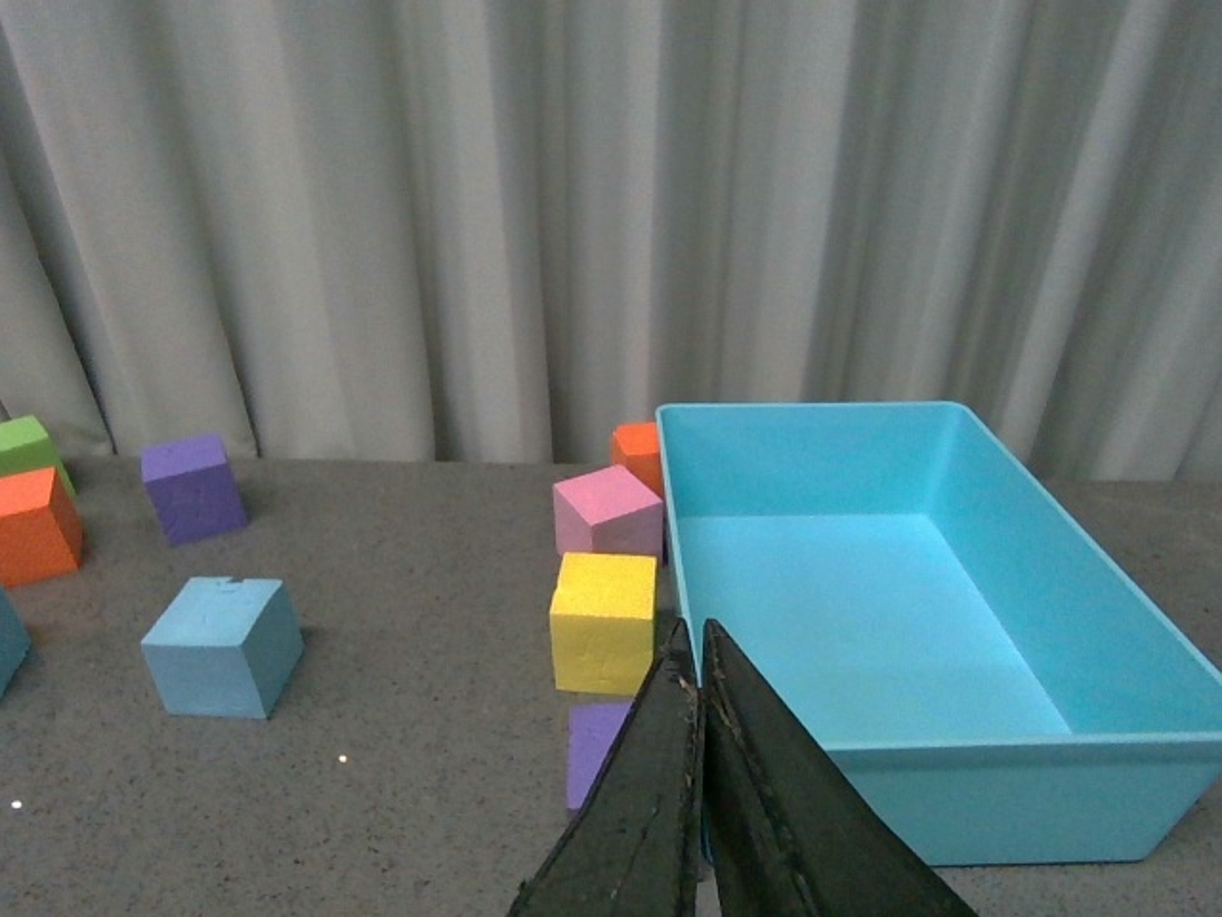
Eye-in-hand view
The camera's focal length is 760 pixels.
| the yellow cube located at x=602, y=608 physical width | 0.06 m |
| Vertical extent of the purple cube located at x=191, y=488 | 0.06 m |
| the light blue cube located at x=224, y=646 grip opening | 0.09 m |
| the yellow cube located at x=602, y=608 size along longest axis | 0.08 m |
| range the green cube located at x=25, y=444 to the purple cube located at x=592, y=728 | 0.56 m |
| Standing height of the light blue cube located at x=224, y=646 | 0.06 m |
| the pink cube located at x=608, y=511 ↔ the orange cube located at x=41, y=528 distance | 0.42 m |
